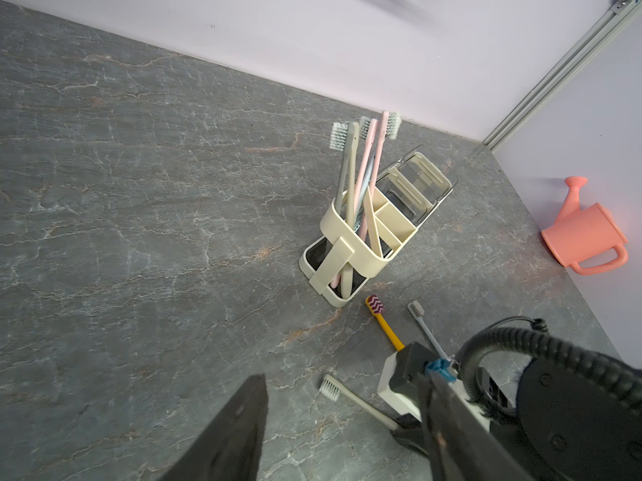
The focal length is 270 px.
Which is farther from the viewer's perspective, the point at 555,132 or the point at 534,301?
the point at 555,132

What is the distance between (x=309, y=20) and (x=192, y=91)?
9.77 inches

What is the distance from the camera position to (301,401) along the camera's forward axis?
0.270 m

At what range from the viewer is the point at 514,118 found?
0.741 meters

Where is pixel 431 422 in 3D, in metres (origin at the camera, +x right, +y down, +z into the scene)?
(0.030, 0.047, 0.073)

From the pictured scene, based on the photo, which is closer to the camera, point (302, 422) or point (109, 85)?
point (302, 422)

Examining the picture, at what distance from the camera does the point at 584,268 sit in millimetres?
566

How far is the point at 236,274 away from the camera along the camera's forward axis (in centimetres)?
31.2

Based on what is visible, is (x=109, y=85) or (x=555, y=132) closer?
(x=109, y=85)

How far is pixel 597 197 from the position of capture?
0.584m

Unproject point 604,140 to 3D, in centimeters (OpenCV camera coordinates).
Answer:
(65.5, -21.7, 57.7)

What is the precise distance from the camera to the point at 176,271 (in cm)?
29.2

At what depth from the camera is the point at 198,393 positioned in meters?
0.246

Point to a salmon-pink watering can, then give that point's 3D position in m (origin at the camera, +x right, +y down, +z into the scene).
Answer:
(580, 237), at (0.567, -0.007, 0.554)

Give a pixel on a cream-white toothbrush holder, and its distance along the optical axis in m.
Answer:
(350, 233), 0.253 m

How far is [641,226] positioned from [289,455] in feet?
2.552

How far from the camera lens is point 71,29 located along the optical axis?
16.04 inches

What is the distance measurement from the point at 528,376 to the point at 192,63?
1.888ft
